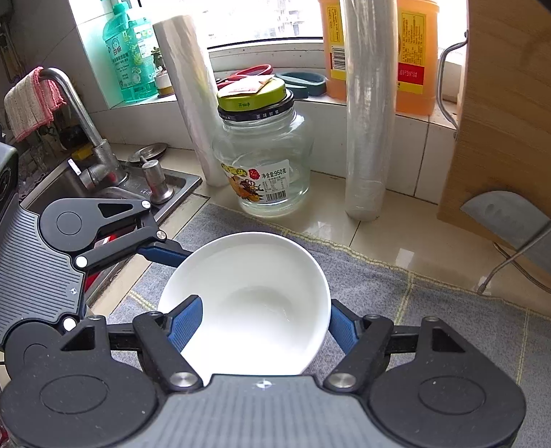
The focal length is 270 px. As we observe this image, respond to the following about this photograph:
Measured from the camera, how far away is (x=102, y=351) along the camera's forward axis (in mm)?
58

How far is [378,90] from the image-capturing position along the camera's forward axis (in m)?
0.20

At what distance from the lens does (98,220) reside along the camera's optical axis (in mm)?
147

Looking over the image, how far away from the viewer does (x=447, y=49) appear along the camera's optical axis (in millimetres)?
155

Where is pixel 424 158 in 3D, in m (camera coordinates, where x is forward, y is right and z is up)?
(0.279, 0.177, 0.080)

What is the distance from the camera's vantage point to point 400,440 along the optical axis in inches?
1.28

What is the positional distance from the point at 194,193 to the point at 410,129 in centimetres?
30.7

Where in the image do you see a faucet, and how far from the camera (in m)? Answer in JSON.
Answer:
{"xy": [107, 156], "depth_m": 0.429}

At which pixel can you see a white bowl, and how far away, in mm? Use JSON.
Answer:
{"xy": [251, 281], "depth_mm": 172}

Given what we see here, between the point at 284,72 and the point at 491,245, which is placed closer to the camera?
the point at 491,245

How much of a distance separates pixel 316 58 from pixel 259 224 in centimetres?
28.2

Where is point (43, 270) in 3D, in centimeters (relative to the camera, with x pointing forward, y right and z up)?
(10.6, -12.8, -2.3)

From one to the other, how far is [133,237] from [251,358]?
0.11 m

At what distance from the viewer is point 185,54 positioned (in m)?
0.26

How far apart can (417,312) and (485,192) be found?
127mm

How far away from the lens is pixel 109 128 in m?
0.59

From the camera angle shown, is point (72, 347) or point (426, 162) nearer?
point (72, 347)

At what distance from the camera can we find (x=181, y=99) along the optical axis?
0.30m

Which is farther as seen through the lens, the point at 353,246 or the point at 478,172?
the point at 353,246

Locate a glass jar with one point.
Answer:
(266, 165)
